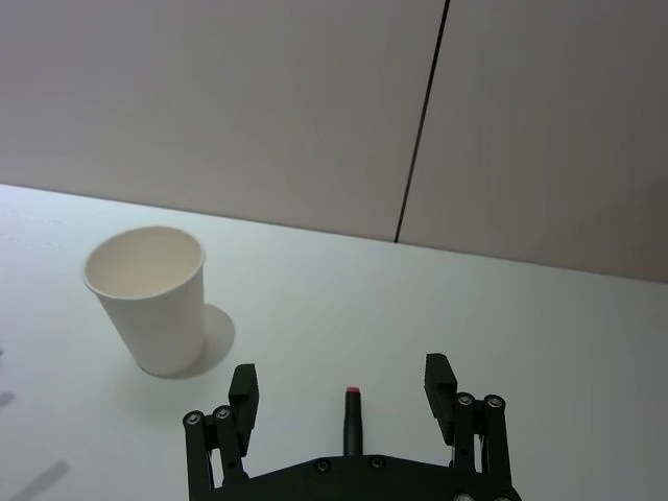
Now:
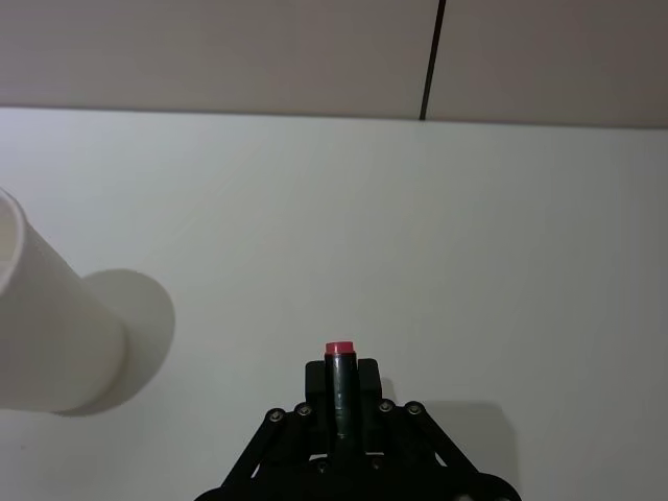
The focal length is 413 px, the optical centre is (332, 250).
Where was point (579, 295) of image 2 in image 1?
[485, 347]
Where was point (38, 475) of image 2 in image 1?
[142, 410]
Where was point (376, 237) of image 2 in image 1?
[363, 303]
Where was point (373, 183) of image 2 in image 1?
[363, 274]
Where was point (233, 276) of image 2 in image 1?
[273, 314]
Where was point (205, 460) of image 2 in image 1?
hidden
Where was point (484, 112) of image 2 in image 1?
[434, 242]
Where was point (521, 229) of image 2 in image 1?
[452, 308]
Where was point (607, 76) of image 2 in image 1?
[502, 229]
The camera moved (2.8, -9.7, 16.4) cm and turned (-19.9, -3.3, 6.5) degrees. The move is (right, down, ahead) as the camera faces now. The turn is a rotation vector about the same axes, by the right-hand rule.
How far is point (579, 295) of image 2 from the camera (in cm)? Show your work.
Match in image 1: (485, 347)
Lens distortion: small
Corrected for the turn = (485, 347) rotated by (19.9, 3.3, -6.5) degrees = (513, 183)
Parallax in y = 183 - 295 = -112 px
Pixels from centre = 183 - 250 = -67 px
Depth = (focal length * move down - pixels from centre * move ahead) / parallax = (413 * (-9.7) - (-67) * 16.4) / (-112) = (-4006.1 - (-1098.8)) / (-112) = -2907.3 / (-112) = 26.0 cm
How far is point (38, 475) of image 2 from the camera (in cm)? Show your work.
Match in image 1: (142, 410)
Lens distortion: small
Corrected for the turn = (142, 410) rotated by (19.9, 3.3, -6.5) degrees = (193, 275)
Parallax in y = 275 - 475 = -200 px
Pixels from centre = 275 - 250 = 25 px
Depth = (focal length * move down - pixels from centre * move ahead) / parallax = (413 * (-9.7) - 25 * 16.4) / (-200) = (-4006.1 - 410) / (-200) = -4416.1 / (-200) = 22.1 cm
